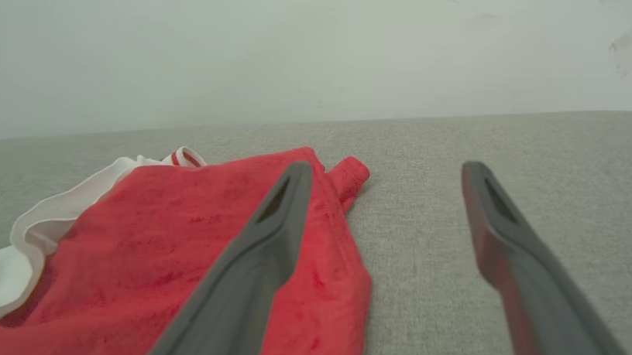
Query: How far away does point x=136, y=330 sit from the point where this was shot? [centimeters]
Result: Its depth is about 18.6 centimeters.
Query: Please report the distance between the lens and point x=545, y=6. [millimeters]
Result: The camera is 481 millimeters from point x=545, y=6.
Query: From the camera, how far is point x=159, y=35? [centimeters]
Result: About 63.7 centimeters from the camera.
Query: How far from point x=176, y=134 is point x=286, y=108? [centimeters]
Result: About 22.7 centimeters, straight-line.
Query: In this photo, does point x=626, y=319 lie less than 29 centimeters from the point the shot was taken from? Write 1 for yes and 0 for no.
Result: 1
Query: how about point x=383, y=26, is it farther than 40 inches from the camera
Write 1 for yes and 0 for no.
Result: 0
